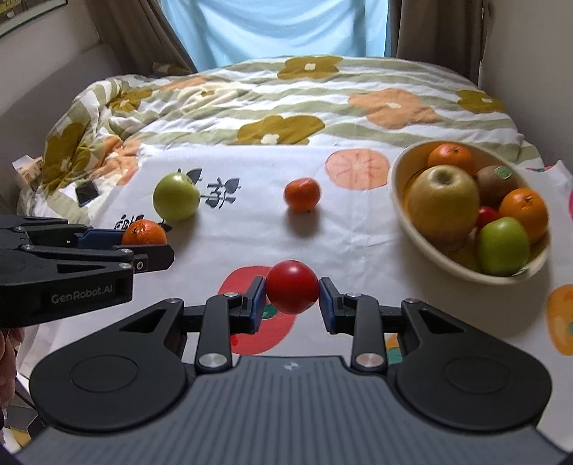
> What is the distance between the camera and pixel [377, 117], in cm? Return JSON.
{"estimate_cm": 71.5}
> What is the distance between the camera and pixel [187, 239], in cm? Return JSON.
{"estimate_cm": 27.9}
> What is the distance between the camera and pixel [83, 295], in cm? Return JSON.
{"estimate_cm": 8.0}
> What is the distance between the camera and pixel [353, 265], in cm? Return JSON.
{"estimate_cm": 23.5}
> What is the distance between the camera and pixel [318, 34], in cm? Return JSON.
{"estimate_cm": 124.5}
